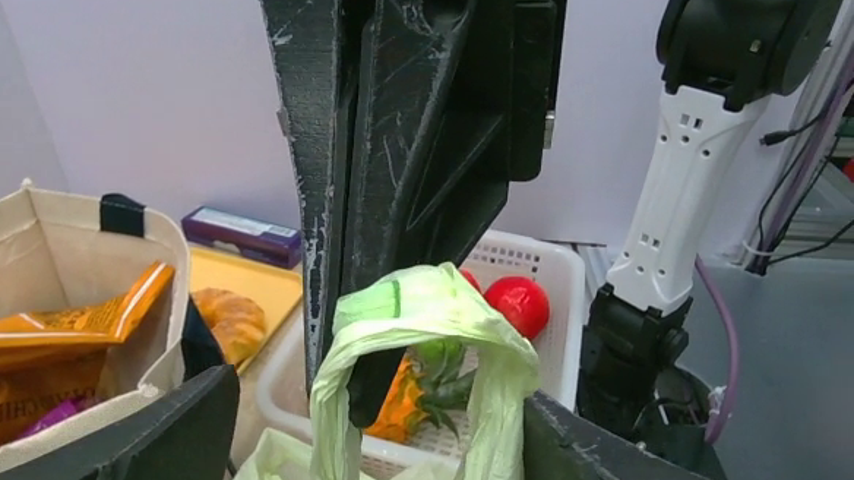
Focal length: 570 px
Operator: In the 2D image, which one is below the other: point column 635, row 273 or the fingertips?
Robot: The fingertips appear below point column 635, row 273 in the 2D image.
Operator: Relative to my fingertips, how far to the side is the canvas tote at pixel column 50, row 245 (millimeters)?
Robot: My estimate is 282 mm left.
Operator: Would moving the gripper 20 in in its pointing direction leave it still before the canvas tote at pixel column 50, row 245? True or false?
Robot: False
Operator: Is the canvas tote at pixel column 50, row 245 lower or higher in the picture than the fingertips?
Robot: The canvas tote at pixel column 50, row 245 is higher in the picture.
